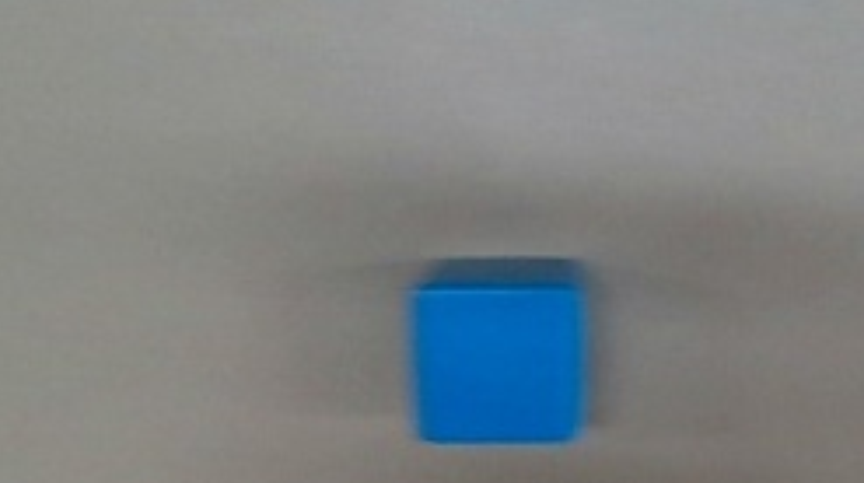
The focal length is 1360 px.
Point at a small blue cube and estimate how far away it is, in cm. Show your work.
Position in the image: (498, 323)
Endpoints: (414, 351), (585, 351)
Size in pixels = 585 - 414 = 171 px
Physical size ≈ 5.2 cm
Depth = focal length × physical size / size in pixels = 1360 × 5.2 / 171 = 41.4 cm
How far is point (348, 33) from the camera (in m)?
0.435
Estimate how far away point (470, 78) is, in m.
0.436
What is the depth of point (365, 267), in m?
0.454
